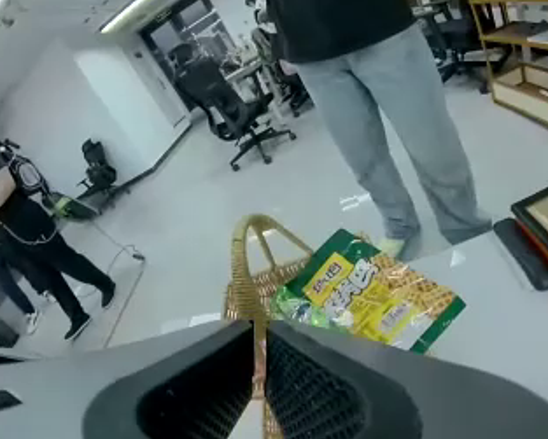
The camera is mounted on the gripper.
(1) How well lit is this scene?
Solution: Brightly lit, with a cool tint
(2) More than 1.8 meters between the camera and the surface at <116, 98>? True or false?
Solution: True
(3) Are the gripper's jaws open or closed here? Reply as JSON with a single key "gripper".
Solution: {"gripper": "closed"}
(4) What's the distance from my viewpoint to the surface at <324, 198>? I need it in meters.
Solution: 1.50 meters
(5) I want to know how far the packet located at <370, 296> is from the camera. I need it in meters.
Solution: 0.23 meters
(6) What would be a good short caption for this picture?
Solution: Snack packet and wicker basket in an office
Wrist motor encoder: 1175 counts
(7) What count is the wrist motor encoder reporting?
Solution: The wrist motor encoder reads 1175 counts.
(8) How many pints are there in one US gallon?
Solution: 8 pints
